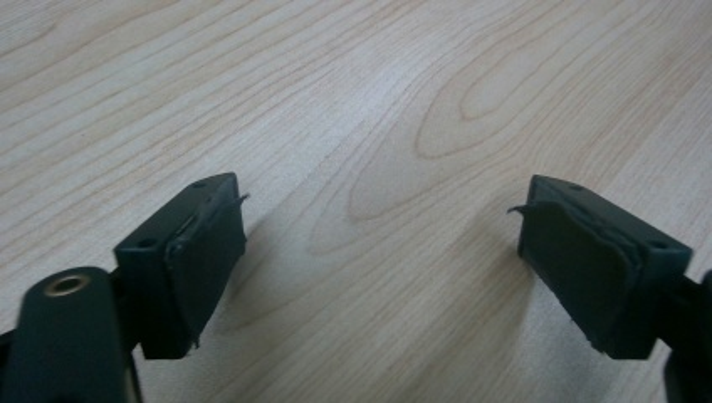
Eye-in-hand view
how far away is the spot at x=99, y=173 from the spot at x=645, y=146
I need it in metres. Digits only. 0.192
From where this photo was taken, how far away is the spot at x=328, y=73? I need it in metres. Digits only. 0.137
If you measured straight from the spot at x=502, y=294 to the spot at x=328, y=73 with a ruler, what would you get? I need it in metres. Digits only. 0.098
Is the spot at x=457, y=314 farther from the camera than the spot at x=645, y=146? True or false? False
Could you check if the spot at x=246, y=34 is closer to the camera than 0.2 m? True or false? True
